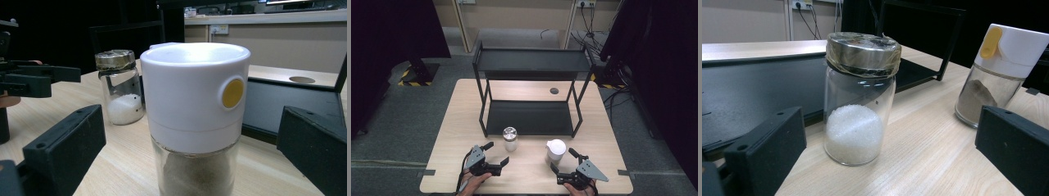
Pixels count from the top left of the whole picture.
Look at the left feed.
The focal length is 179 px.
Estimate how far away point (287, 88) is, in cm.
35.2
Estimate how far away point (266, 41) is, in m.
1.462
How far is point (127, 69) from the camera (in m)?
0.280
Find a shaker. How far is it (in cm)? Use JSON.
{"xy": [196, 118], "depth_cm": 9.0}
